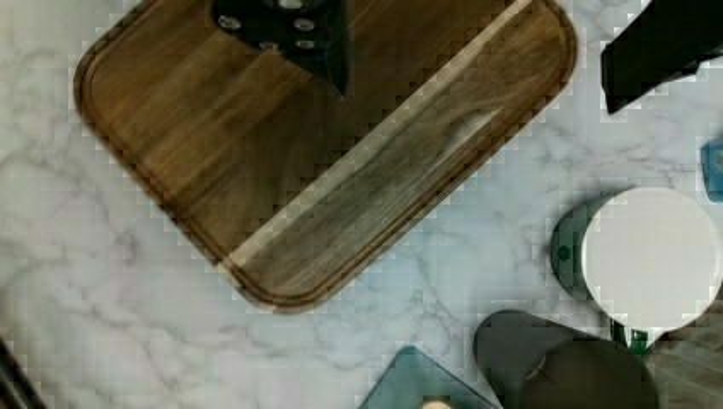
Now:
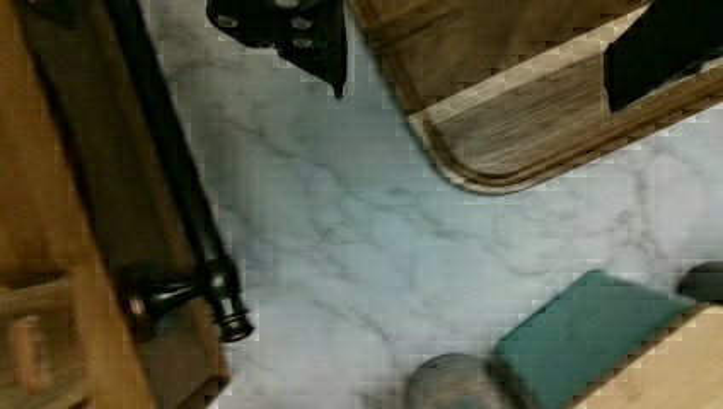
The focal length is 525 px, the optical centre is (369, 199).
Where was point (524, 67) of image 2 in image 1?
[295, 203]
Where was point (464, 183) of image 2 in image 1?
[278, 308]
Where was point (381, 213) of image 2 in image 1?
[218, 351]
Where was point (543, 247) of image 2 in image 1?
[359, 340]
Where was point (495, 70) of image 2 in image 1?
[278, 207]
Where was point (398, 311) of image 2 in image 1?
out of view
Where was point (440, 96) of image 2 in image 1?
[237, 241]
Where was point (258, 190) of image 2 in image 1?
[105, 361]
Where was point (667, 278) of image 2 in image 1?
[464, 337]
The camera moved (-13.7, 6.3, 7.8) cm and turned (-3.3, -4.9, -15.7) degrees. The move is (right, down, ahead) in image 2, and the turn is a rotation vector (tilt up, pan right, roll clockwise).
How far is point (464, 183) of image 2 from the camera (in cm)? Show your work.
Match in image 1: (278, 308)
Lens distortion: small
With the camera's turn undone = (278, 308) rotated by (3.3, 4.9, 15.7) degrees = (302, 254)
Disparity in x = 302 - 464 = -162 px
Pixels from centre = 302 - 369 = -67 px
Depth = (focal length · move right - pixels from centre · move ahead) / disparity = (525 · (-13.7) - (-67) · 7.8) / (-162) = (-7192.5 - (-522.6)) / (-162) = -6669.9 / (-162) = 41.2 cm
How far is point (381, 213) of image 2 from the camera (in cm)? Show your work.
Match in image 1: (218, 351)
Lens distortion: small
With the camera's turn undone = (218, 351) rotated by (3.3, 4.9, 15.7) degrees = (237, 277)
Disparity in x = 237 - 381 = -144 px
Pixels from centre = 237 - 369 = -132 px
Depth = (focal length · move right - pixels from centre · move ahead) / disparity = (525 · (-13.7) - (-132) · 7.8) / (-144) = (-7192.5 - (-1029.6)) / (-144) = -6162.9 / (-144) = 42.8 cm
